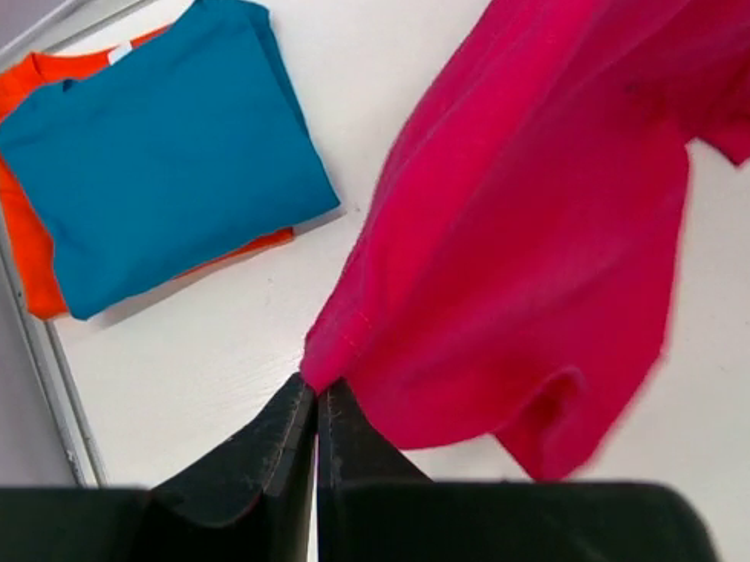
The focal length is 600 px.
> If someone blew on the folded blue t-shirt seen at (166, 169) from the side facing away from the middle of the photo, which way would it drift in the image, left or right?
Right.
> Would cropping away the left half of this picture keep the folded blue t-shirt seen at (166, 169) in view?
No.
